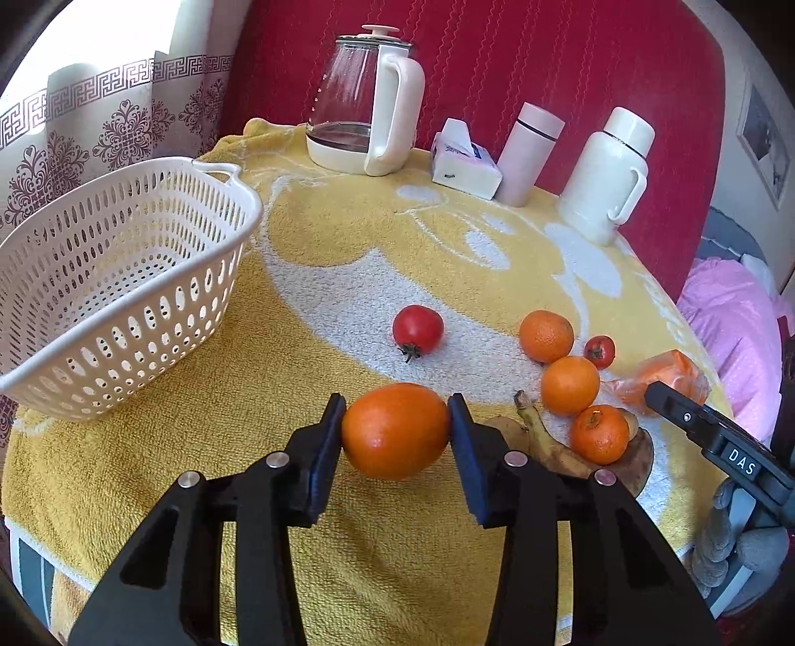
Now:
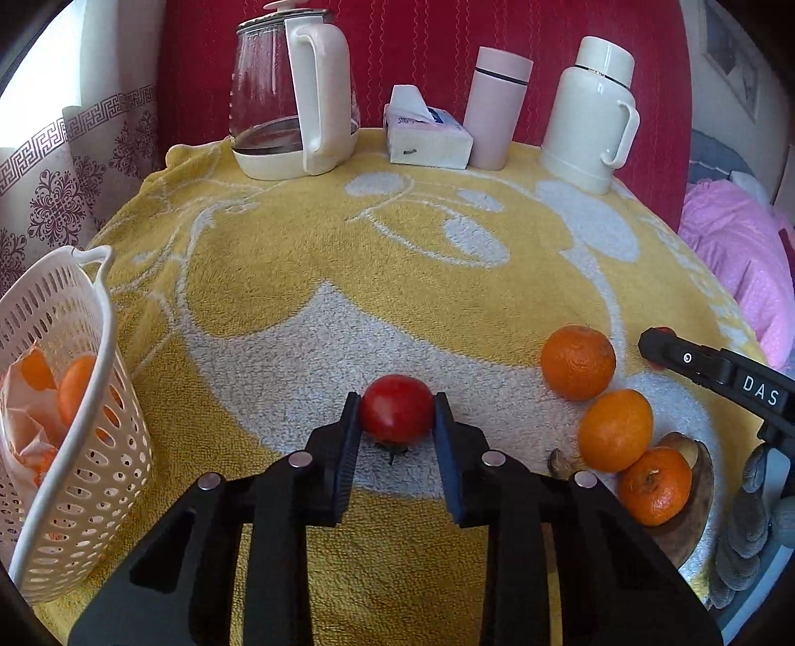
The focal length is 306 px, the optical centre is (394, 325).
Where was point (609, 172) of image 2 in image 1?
[612, 227]
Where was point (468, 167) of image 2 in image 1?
[494, 199]
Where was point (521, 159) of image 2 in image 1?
[539, 202]
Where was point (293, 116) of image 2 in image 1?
[365, 123]
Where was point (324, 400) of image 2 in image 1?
[366, 316]
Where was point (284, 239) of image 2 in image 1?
[347, 213]
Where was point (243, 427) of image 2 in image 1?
[302, 320]
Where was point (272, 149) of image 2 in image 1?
[339, 145]
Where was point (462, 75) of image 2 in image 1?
[506, 120]
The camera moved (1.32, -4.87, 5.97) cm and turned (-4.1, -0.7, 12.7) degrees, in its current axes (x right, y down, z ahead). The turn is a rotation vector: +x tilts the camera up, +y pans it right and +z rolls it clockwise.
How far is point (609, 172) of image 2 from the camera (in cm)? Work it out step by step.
In image 1: (612, 227)
Lens distortion: too large to triangulate
Depth: about 32.5 cm
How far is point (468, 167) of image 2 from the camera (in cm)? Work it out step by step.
In image 1: (494, 199)
Lens distortion: too large to triangulate
Depth: about 33.0 cm
